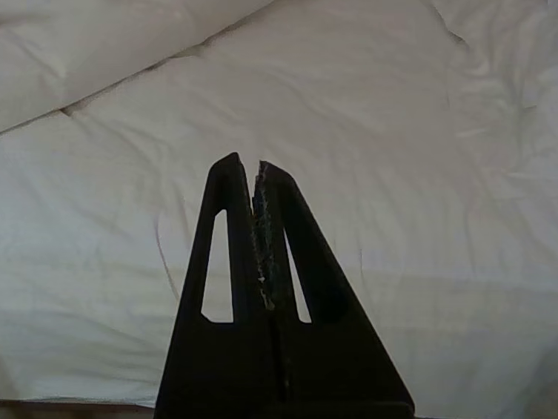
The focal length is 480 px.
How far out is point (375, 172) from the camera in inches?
17.85

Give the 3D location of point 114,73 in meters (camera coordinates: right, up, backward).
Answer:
(-0.185, 0.151, -0.512)

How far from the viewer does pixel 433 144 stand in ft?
1.592

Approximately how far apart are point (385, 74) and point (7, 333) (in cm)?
48.9

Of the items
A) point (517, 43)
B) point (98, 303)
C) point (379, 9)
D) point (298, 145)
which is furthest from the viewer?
point (379, 9)

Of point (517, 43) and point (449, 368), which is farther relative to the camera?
point (517, 43)

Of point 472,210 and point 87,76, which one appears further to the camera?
point 87,76

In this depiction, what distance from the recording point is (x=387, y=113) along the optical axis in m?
0.519

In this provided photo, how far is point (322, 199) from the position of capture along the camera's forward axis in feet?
1.407

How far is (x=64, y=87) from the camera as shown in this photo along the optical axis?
0.469 m

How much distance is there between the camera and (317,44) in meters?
0.631

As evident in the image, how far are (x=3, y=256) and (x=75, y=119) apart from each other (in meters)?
0.164

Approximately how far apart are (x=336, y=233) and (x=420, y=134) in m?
0.152

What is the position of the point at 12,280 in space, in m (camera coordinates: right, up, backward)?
(-0.235, -0.063, -0.396)

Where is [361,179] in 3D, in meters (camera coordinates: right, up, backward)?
(0.072, 0.027, -0.447)

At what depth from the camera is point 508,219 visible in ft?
1.465

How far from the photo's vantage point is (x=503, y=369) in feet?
1.469

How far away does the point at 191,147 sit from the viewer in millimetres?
462

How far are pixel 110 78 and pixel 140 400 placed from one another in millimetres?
344

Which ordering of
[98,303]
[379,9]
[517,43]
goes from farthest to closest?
[379,9]
[517,43]
[98,303]

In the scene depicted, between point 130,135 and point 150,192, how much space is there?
8.3 cm

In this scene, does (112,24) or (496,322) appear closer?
(496,322)

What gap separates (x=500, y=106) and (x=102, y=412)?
51.4 centimetres
